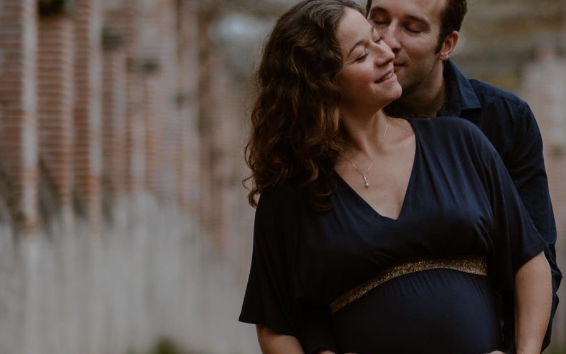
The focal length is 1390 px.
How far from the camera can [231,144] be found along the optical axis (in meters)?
32.9

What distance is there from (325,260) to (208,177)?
83.1 feet

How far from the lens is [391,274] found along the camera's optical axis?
12.5 feet

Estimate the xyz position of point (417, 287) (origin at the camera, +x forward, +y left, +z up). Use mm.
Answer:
(3793, -367, -302)

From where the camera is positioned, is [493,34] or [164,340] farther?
[493,34]

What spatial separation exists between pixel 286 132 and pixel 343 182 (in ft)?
0.69

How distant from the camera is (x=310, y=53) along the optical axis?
12.5 ft

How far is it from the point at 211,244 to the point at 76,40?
44.6 feet

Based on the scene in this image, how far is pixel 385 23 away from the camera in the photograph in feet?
13.9

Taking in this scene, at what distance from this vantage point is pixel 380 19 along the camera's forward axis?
4.26m

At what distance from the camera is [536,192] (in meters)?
4.17

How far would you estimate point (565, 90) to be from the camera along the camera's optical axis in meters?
29.5

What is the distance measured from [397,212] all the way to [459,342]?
389 mm

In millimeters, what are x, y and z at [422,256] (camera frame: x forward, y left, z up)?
(3818, -382, -219)

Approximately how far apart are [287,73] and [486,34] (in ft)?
89.0

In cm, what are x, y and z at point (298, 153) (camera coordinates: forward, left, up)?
(382, -4, 6)

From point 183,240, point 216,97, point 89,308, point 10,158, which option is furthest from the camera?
point 216,97

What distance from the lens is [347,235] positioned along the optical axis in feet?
12.3

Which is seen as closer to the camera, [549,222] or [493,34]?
[549,222]

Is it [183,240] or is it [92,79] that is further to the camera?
[183,240]

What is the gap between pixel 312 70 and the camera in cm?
384

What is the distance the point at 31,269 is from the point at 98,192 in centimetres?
353

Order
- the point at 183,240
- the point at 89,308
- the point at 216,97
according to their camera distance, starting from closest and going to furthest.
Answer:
the point at 89,308 < the point at 183,240 < the point at 216,97
